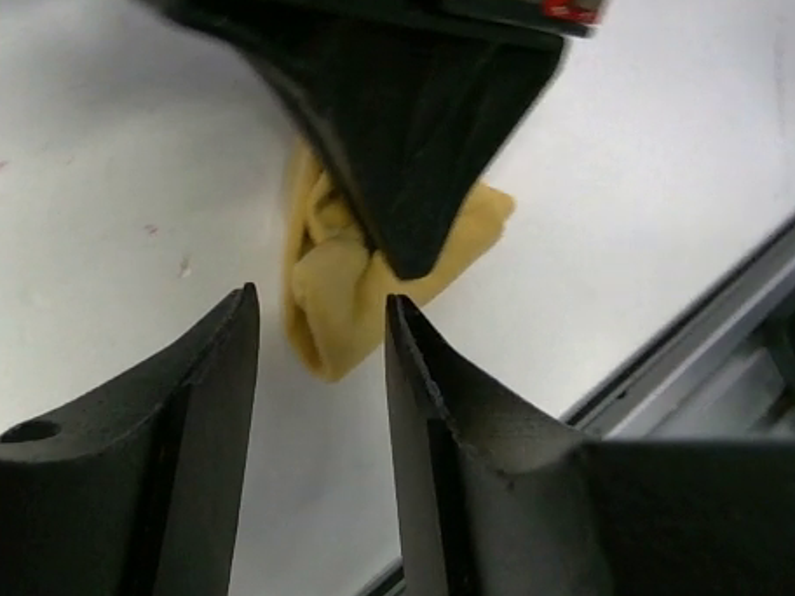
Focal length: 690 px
Input: What's the forward offset of the yellow cloth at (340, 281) from the fingertips along the tool axis? No need to be exact. Spell it out.
Output: Three centimetres
